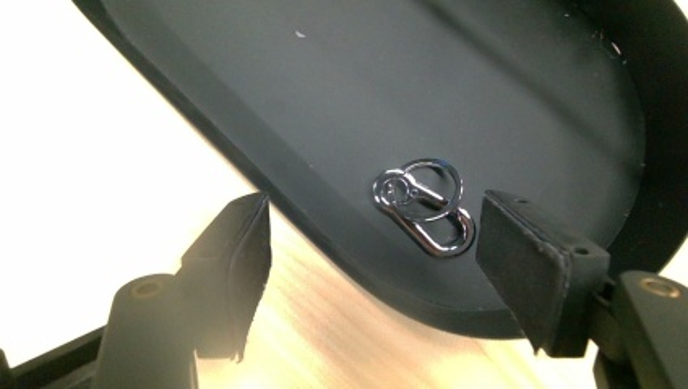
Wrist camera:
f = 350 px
Q1. Next: point 515,269 or the tray floor at 406,80, which is closer to the camera? Reply in plain English.
A1. Going with point 515,269.

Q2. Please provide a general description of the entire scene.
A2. A dark tray with rounded ends rests on a light surface, and a shiny metal clip with a ring lies inside it. Two dark gripper fingers extend into the view from the lower left and lower right. The left side of the photo is very brightly lit.

Q3. I want to know how far the tray floor at 406,80 is from point 59,240. No need to be exact. Reply in plain English.
A3. Approximately 0.17 meters.

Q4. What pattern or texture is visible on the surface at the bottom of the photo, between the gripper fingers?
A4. The surface displays a pale wood-grain pattern.

